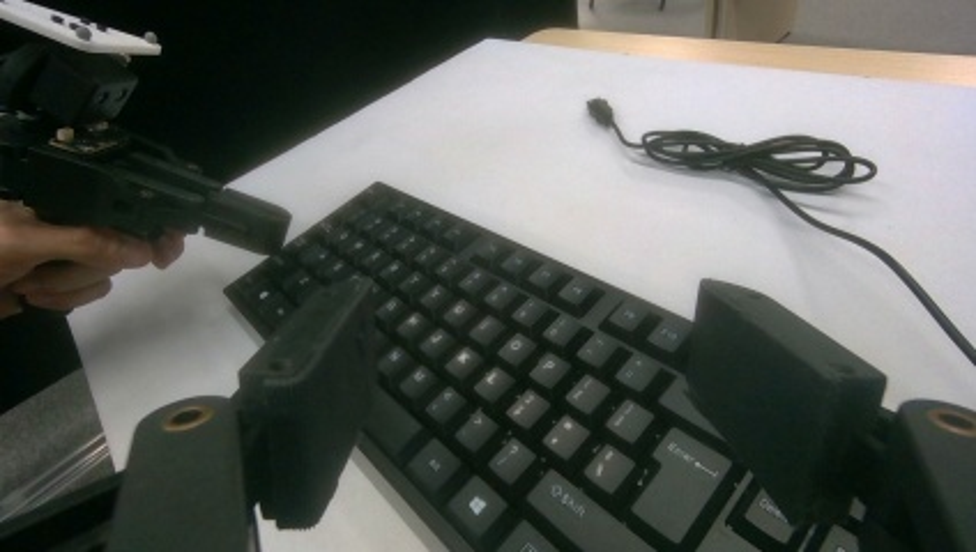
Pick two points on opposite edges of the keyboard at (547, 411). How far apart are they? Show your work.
Actual span ≈ 12.6 cm
Endpoints: (426, 521), (662, 308)
Span in pixels = √((662 - 426)² + (521 - 308)²) = 318 px
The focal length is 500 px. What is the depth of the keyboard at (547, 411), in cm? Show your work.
Depth = focal length · actual span / span in pixels = 500 · 12.6 / 318 = 19.8 cm
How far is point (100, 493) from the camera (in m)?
0.060
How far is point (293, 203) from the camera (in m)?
0.404
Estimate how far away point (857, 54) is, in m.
0.416
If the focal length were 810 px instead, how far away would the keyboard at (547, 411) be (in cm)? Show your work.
Depth = focal length · actual span / span in pixels = 810 · 12.6 / 318 = 32.1 cm
